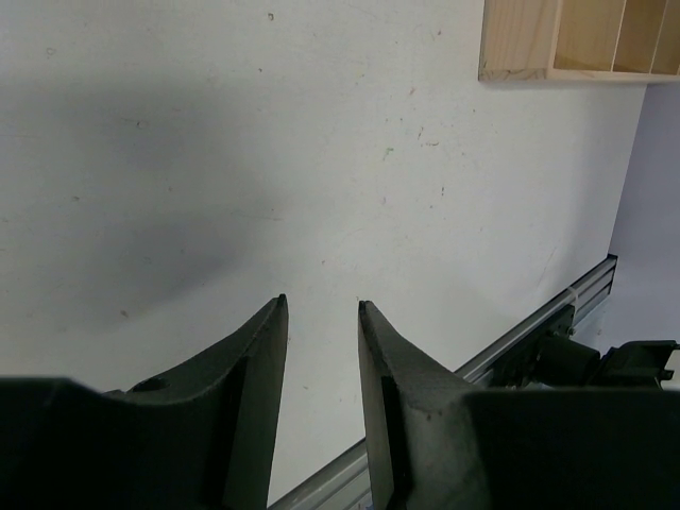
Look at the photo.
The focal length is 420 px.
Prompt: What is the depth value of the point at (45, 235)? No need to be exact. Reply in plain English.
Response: The point at (45, 235) appears at a camera distance of 6 inches.

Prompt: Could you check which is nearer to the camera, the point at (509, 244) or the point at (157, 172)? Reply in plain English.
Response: Depth-wise, of the point at (509, 244) and the point at (157, 172), the nearer is the point at (157, 172).

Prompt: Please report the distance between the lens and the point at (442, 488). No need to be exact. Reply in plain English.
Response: In this image, the depth of the point at (442, 488) is roughly 2 inches.

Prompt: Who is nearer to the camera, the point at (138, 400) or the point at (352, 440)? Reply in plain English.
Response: Depth-wise, of the point at (138, 400) and the point at (352, 440), the nearer is the point at (138, 400).

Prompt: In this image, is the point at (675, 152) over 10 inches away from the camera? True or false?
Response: true

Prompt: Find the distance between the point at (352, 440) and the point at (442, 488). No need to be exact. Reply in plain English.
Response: The point at (352, 440) and the point at (442, 488) are 11 inches apart.

